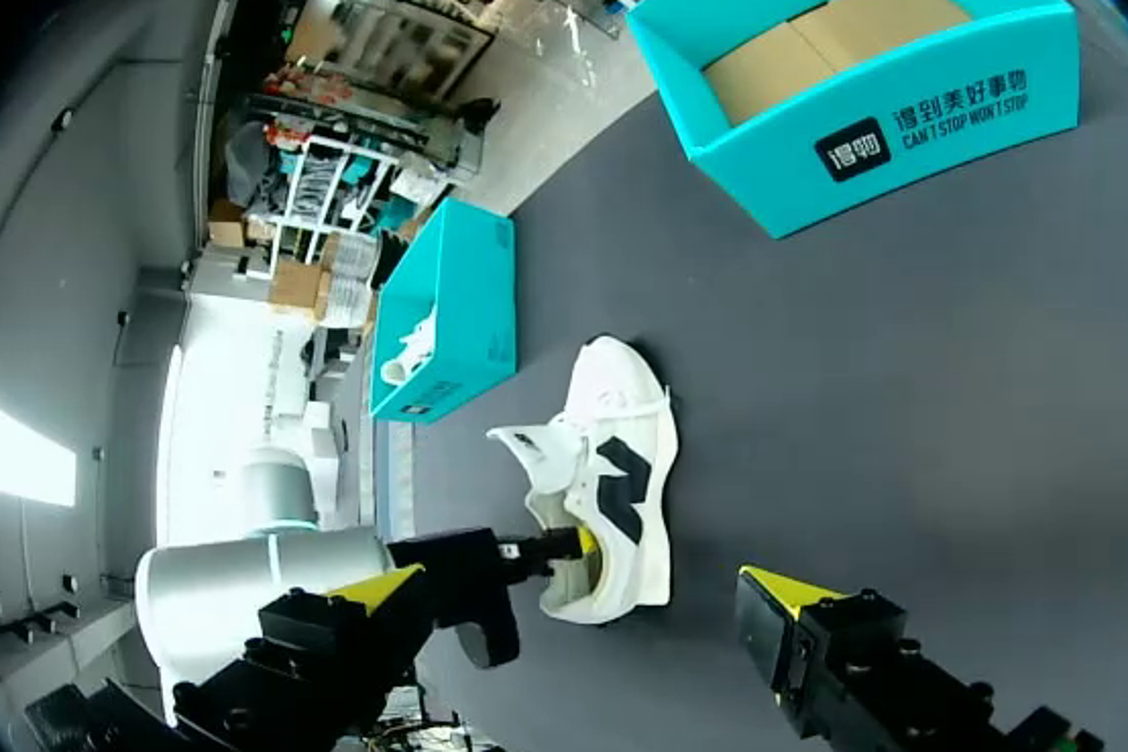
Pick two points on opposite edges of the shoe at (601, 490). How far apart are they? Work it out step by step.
True span: about 22.9 cm
Opposite edges: (570, 387), (636, 605)
Apparent span = sqrt((636 - 570)^2 + (605 - 387)^2) = 228 px
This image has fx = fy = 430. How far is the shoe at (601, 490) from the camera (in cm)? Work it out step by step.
Depth = focal length * true span / apparent span = 430 * 22.9 / 228 = 43.2 cm
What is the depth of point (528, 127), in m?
2.383
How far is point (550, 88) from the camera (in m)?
2.249
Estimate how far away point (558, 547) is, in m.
0.341
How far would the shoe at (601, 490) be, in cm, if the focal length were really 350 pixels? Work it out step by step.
Depth = focal length * true span / apparent span = 350 * 22.9 / 228 = 35.2 cm
